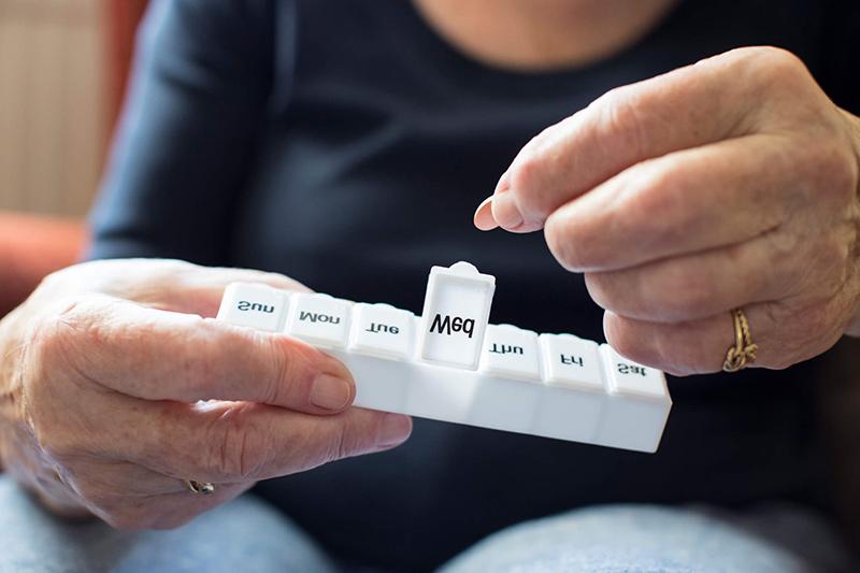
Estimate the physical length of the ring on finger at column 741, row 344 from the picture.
0.7 inches
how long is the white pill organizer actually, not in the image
6.0 inches
